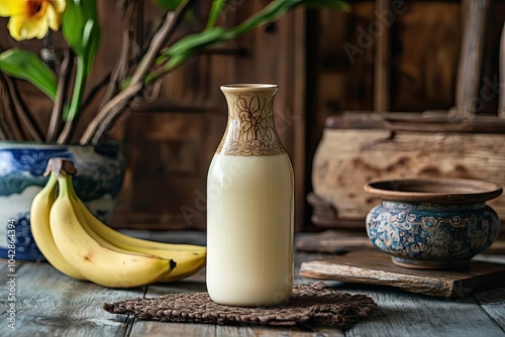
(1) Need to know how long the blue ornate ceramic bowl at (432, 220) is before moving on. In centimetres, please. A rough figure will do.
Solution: approximately 15 centimeters
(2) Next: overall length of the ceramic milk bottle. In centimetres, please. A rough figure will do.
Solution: approximately 24 centimeters
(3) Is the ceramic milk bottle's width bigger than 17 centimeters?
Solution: no
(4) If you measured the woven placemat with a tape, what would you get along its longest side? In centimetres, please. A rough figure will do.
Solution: approximately 29 centimeters
